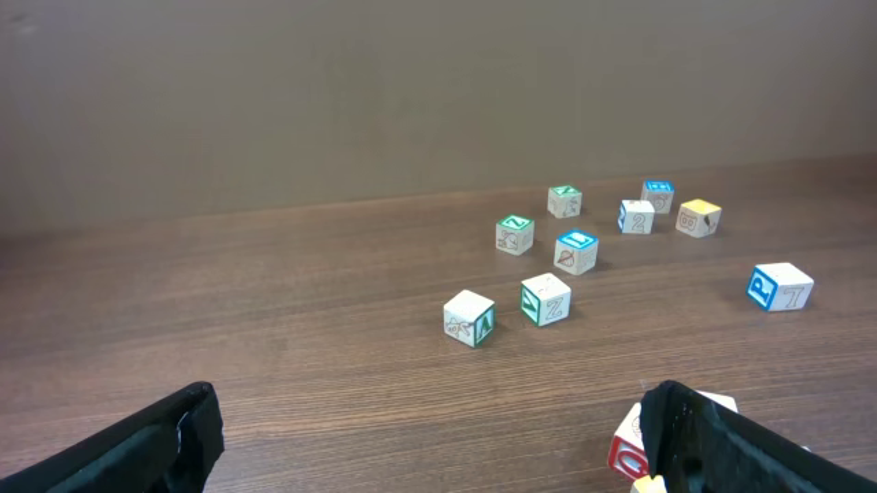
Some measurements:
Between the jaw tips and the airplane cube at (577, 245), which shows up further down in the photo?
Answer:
The jaw tips are further down in the photo.
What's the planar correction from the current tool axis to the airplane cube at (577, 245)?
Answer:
It's 0.131 meters to the right and 0.114 meters down in the gripper's frame.
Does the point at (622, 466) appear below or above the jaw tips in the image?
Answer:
The point at (622, 466) appears below the jaw tips in the image.
